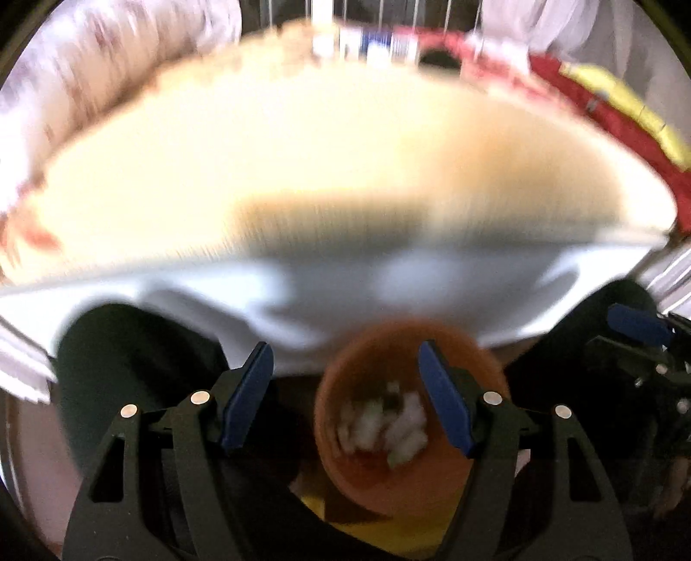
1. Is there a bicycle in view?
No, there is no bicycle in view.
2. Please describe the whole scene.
A black gripper with blue-padded fingers points toward a round reddish-brown container holding some pale items. Dark shapes lie on both sides of it. Behind it is a wide, pale yellowish surface with a white side, with patterned fabric and red and yellow items near its far edges.
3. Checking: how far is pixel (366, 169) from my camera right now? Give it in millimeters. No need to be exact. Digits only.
112
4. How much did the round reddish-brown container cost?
Can't tell from the photo.
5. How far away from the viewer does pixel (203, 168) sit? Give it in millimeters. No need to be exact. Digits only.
104
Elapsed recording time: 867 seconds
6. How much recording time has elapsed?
The elapsed recording time is 867 seconds.
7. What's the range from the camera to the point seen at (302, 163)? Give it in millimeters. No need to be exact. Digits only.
109
